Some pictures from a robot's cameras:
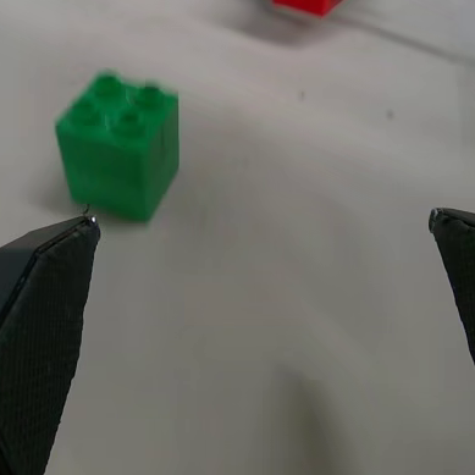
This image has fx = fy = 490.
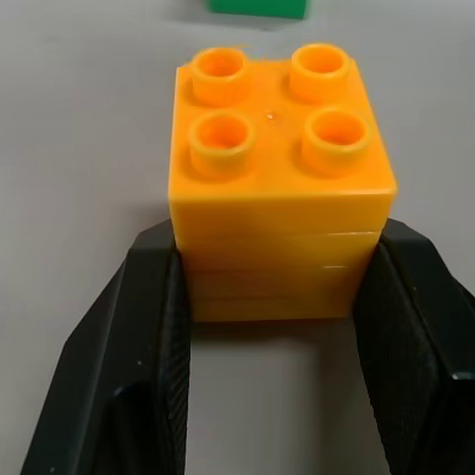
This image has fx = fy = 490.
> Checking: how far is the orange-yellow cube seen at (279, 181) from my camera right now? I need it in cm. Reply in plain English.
About 7.3 cm.
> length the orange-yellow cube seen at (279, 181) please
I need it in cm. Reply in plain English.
Best guess, 4.8 cm.
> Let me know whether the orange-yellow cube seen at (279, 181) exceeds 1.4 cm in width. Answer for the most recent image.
Yes.
